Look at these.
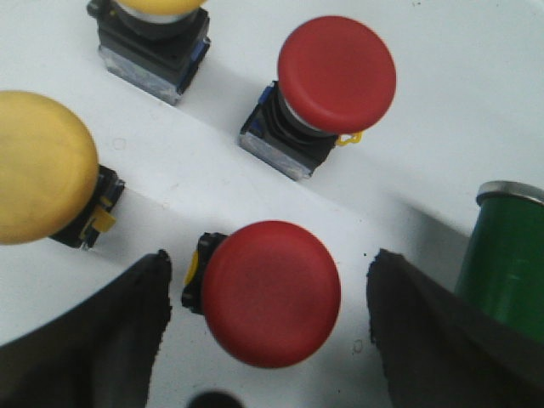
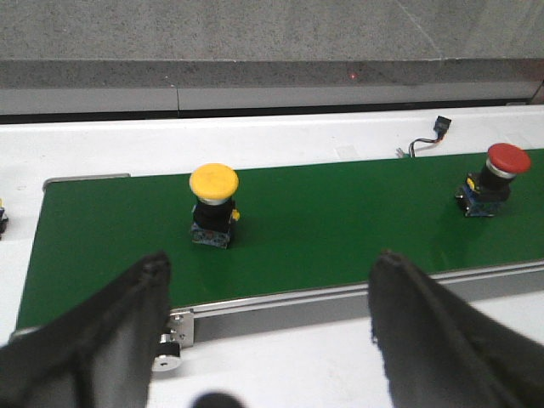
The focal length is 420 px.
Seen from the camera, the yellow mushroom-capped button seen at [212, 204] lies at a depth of 34 cm.
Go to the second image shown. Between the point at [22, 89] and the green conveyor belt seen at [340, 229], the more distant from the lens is the point at [22, 89].
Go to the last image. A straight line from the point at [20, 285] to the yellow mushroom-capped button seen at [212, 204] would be 22 cm long.
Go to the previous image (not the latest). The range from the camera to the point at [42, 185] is 10 cm.
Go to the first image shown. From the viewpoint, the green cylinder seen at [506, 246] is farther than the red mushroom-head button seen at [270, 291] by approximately 3 cm.
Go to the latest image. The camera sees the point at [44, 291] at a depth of 32 cm.
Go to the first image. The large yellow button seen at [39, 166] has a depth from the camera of 10 cm.
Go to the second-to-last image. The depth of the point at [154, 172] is 18 cm.
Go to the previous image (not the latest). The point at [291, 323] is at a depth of 11 cm.
